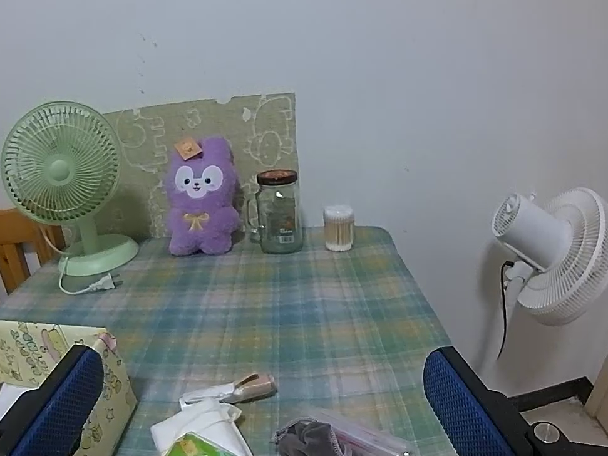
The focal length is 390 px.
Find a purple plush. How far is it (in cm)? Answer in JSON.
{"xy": [201, 185], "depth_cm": 70.0}
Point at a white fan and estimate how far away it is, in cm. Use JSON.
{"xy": [566, 242], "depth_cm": 57.0}
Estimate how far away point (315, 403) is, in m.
0.354
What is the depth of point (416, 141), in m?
0.731
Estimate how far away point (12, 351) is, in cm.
34.4
